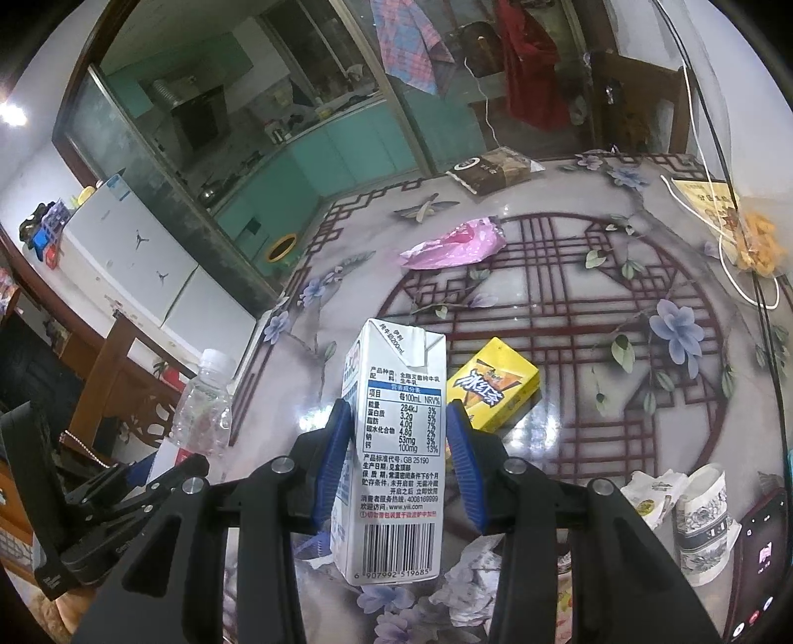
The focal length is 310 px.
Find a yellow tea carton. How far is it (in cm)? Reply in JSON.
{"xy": [493, 381], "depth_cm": 24.8}
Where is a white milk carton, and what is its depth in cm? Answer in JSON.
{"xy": [396, 445], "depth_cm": 10.9}
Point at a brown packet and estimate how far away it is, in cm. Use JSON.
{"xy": [490, 168], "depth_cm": 46.1}
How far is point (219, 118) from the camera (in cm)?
188.6
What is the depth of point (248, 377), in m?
0.452
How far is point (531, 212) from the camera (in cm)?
40.8
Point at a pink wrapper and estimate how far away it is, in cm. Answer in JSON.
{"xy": [453, 243], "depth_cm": 38.9}
